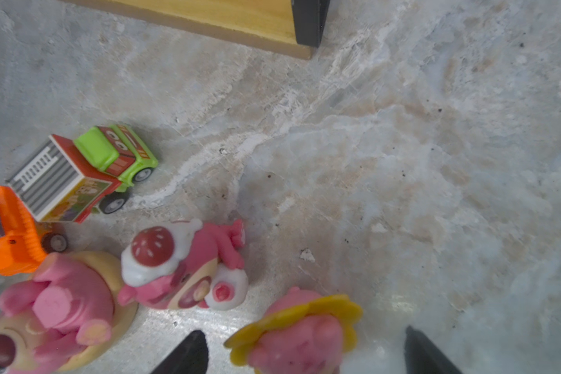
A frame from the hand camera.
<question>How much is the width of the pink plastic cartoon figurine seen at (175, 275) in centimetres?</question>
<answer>roughly 4 cm</answer>
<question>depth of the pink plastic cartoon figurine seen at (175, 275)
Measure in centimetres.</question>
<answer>roughly 10 cm</answer>
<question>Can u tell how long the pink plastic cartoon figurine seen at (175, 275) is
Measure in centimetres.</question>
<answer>roughly 5 cm</answer>
